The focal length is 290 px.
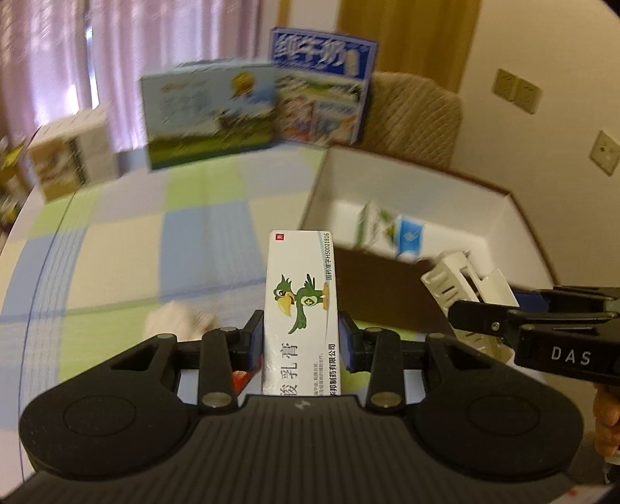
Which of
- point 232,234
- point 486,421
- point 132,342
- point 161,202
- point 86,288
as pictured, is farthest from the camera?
point 161,202

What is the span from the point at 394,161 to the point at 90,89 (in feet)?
4.75

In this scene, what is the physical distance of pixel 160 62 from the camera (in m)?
1.10

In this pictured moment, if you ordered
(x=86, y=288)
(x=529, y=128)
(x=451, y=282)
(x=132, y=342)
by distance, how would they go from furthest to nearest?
(x=529, y=128)
(x=86, y=288)
(x=132, y=342)
(x=451, y=282)

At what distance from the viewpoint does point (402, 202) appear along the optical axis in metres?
0.49

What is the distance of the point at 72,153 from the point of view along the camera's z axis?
1.313 ft

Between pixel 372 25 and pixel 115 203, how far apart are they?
72.9 cm

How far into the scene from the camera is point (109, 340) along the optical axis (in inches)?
10.81

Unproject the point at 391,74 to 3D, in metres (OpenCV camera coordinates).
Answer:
(0.244, -0.473, 0.667)

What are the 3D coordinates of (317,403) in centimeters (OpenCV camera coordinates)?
(0.3, 3.6, 6.0)

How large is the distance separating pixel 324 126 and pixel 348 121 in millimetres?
57

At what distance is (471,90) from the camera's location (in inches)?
29.76

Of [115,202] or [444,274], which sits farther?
[115,202]

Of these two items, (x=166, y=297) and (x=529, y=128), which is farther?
(x=529, y=128)

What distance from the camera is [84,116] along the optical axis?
16.58 inches

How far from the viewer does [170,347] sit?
85 millimetres

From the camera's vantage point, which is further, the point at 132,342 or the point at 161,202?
the point at 161,202

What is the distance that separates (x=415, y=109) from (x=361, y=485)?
35.45 inches

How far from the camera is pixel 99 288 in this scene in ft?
1.06

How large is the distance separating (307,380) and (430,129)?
0.91m

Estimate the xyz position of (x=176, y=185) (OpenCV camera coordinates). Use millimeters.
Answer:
(-237, -114, 500)

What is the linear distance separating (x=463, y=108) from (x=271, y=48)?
2.266 ft

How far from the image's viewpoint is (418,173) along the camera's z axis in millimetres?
443
